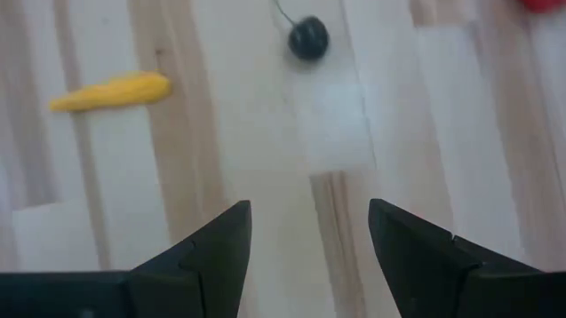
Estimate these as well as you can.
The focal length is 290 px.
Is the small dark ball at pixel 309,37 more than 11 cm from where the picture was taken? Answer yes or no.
Yes.

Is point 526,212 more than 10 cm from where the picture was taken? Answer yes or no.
Yes.

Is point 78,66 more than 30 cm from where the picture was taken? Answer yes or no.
No.

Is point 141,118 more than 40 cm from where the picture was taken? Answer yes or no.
No.

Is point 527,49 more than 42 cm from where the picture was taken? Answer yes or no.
No.

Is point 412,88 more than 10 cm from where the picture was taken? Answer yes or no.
Yes.

